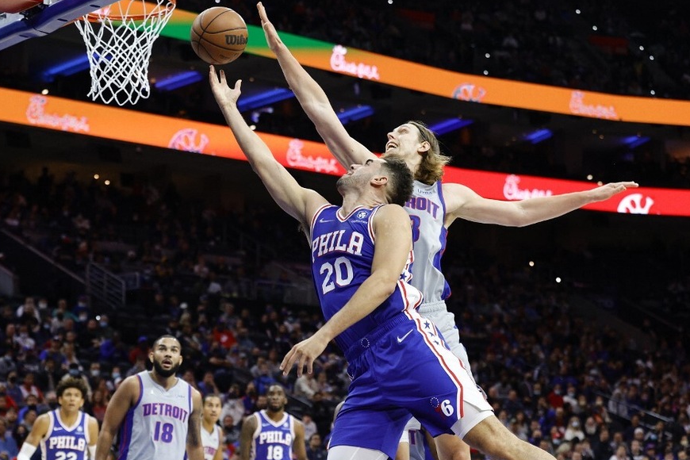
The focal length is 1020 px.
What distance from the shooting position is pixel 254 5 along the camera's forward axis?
77.2ft

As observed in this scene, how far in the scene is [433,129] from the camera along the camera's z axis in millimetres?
28880

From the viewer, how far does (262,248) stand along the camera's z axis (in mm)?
24548

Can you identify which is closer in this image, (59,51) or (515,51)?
(59,51)

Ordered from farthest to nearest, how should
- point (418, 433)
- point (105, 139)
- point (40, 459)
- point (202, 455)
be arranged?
point (105, 139) > point (40, 459) > point (202, 455) > point (418, 433)

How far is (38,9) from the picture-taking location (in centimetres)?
620

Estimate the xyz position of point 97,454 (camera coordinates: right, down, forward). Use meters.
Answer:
(-1.71, 1.56, 7.08)

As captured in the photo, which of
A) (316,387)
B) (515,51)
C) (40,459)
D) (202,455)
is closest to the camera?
(202,455)

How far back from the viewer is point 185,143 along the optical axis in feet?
74.0

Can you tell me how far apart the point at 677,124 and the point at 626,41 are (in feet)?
16.1

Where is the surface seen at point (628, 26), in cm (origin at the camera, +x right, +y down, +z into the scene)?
(924, -663, 3332)

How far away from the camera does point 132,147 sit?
25.8 m

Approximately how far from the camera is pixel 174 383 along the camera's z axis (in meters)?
7.82

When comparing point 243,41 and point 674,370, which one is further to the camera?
point 674,370

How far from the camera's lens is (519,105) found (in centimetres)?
2669

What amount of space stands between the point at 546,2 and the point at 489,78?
7324mm

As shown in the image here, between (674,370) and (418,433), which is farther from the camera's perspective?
(674,370)

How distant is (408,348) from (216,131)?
19260 millimetres

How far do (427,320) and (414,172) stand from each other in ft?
3.93

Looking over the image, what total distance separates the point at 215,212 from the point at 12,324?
10715 millimetres

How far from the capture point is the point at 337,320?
3.90m

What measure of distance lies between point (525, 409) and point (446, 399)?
50.1 ft

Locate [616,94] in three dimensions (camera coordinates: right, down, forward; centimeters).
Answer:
(734, -365, 2763)
